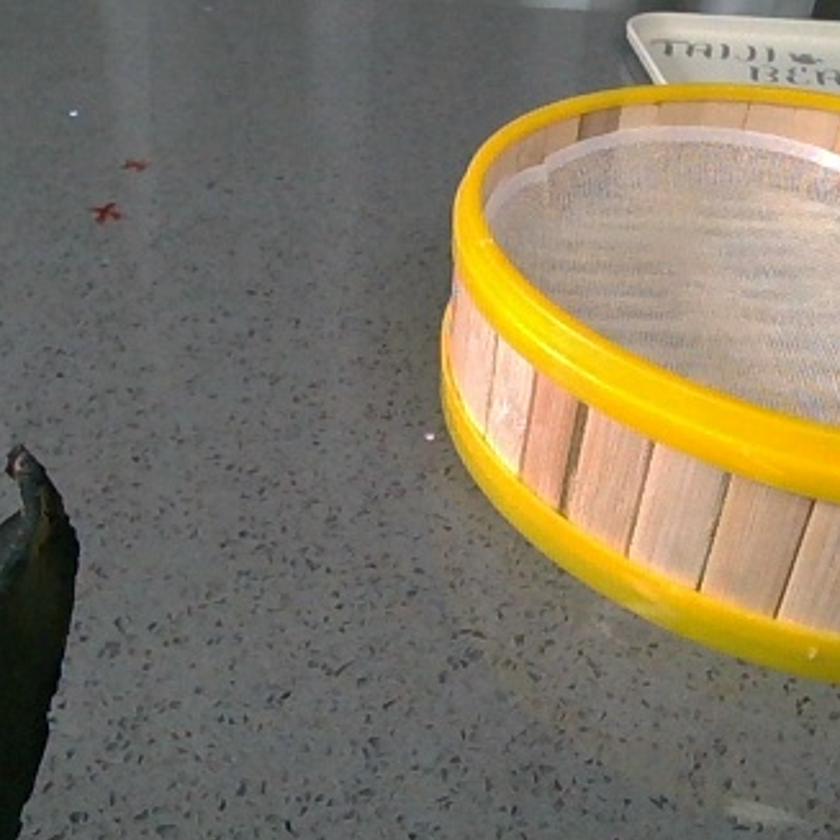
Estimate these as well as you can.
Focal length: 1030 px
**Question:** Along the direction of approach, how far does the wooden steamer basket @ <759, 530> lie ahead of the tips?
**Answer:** 9.0 centimetres

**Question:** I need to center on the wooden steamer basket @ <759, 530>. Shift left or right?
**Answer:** Right

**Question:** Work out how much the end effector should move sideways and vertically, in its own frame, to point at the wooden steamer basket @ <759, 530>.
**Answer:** Right by 6.8 centimetres, down by 8.0 centimetres

